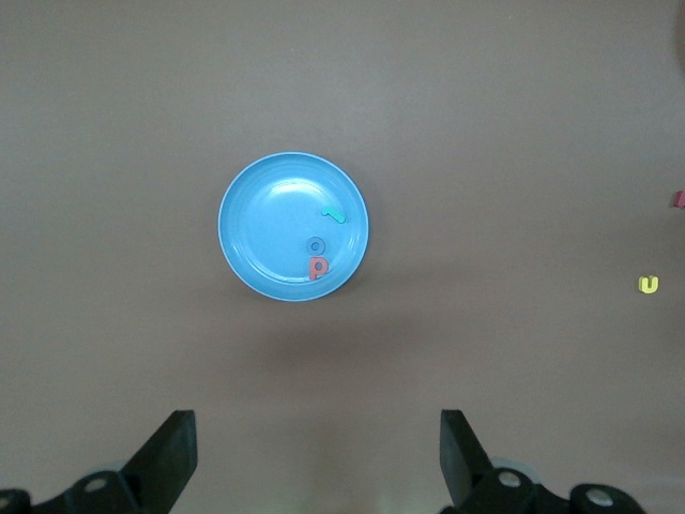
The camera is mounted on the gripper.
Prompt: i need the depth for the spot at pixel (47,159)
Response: approximately 54.5 cm

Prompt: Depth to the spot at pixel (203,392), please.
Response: approximately 60.8 cm

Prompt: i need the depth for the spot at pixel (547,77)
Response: approximately 54.5 cm

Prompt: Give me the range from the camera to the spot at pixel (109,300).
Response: approximately 58.1 cm

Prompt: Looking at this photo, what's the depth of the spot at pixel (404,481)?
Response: approximately 64.2 cm

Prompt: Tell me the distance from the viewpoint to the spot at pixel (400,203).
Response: approximately 56.9 cm

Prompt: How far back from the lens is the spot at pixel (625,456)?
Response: approximately 64.7 cm

